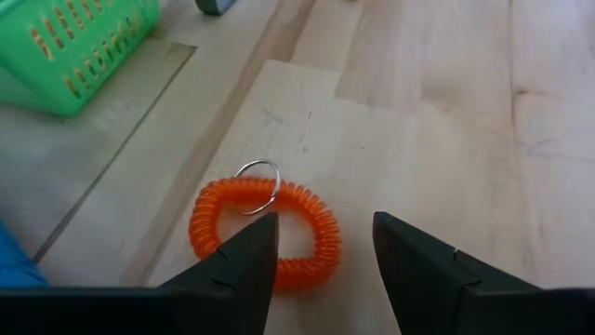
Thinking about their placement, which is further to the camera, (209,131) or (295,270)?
(209,131)

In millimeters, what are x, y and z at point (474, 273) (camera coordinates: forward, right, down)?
(64, 37, 22)

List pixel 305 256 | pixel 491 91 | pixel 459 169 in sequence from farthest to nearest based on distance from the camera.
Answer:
pixel 491 91
pixel 459 169
pixel 305 256

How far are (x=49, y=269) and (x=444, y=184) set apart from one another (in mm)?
158

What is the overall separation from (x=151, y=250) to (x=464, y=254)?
4.14 inches

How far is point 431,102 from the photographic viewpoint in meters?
0.152

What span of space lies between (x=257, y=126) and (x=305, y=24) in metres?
0.084

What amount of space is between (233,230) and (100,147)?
0.078 metres

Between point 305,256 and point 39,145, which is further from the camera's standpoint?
point 39,145

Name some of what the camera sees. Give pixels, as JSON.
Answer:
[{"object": "small metal ring", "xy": [257, 186]}, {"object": "orange coiled band", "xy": [325, 238]}]

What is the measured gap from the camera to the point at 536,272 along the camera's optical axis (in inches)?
4.27

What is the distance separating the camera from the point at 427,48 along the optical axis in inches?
6.86

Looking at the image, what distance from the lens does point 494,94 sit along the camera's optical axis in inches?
6.09

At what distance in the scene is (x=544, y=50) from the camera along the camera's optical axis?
17.3 cm

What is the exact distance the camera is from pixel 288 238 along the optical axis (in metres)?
0.114

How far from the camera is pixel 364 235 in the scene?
11.6cm

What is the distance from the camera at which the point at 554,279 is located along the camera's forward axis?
0.351 feet

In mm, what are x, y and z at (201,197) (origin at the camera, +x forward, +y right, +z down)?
(116, -38, 11)
